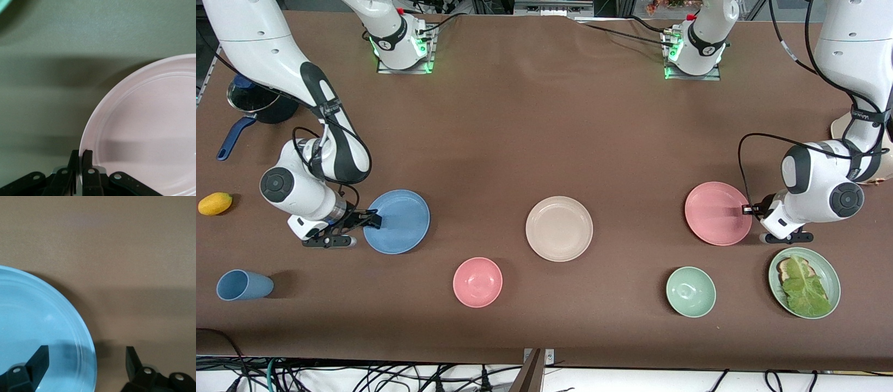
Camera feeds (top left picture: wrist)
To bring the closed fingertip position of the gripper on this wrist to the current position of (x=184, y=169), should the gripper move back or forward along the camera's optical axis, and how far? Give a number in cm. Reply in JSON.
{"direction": "forward", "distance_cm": 2.0}

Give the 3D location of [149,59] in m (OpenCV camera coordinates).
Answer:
(0.049, -0.037, 0.155)

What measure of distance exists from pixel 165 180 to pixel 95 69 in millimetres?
150

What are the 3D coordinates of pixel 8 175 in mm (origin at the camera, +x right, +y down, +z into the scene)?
(-114, 98, 194)

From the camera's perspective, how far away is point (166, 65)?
135 mm

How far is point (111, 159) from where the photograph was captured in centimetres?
17.4

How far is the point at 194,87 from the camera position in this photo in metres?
0.154

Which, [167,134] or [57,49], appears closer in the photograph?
[57,49]

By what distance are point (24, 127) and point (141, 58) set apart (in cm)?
14.5

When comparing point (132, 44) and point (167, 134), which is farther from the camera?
point (167, 134)

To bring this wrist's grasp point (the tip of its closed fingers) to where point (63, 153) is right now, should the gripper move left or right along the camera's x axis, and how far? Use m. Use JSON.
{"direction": "left", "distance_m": 0.024}

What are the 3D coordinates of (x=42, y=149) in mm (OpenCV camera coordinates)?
(-66, 61, 183)

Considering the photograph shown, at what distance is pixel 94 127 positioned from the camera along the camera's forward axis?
6.18 inches

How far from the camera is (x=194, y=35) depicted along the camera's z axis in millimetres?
150

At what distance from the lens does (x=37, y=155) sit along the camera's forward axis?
185mm

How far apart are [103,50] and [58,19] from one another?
4.9 centimetres

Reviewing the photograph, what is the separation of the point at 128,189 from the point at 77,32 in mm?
133

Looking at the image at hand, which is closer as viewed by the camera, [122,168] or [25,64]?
[25,64]

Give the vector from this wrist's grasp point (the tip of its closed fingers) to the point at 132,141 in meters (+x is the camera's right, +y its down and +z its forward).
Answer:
(0.054, -0.017, 0.009)

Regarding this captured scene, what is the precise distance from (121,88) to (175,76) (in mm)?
52

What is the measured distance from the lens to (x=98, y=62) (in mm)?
155

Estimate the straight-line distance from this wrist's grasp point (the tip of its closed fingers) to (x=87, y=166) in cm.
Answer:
3.8

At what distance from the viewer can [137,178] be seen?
0.182 meters

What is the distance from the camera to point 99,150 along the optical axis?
0.167 m

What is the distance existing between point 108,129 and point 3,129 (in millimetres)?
119
